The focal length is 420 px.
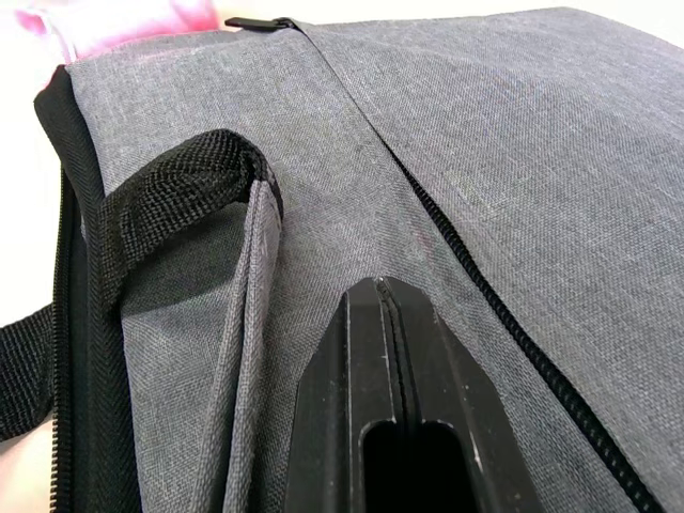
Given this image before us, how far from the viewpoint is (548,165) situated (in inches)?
4.52

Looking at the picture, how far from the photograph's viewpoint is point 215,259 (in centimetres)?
10.3

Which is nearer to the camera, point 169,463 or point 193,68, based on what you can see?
point 169,463

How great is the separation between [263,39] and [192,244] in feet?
0.32

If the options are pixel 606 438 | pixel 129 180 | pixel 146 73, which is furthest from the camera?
pixel 146 73

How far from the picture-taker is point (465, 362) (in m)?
0.07

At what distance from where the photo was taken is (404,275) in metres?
0.10

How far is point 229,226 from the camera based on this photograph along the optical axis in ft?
0.35

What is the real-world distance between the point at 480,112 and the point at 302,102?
57 millimetres

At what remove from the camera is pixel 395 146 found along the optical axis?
4.78 inches

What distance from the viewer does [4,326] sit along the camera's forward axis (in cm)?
10.3

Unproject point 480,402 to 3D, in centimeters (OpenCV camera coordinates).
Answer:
(2.0, 2.2, 6.1)

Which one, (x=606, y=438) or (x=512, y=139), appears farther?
(x=512, y=139)

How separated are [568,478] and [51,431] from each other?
0.341 ft

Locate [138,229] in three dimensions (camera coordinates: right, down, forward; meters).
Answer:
(-0.049, -0.006, 0.098)

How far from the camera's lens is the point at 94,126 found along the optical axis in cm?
13.2

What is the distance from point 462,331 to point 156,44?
0.516 feet

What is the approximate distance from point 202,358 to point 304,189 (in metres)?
0.05

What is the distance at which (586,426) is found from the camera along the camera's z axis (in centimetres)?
7.5

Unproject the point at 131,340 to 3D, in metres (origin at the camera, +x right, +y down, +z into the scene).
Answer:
(-0.048, 0.020, 0.093)

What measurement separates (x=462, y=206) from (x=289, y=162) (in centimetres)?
5.0

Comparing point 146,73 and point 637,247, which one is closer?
point 637,247

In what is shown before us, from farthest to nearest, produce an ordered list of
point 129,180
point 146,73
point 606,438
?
point 146,73 > point 129,180 > point 606,438
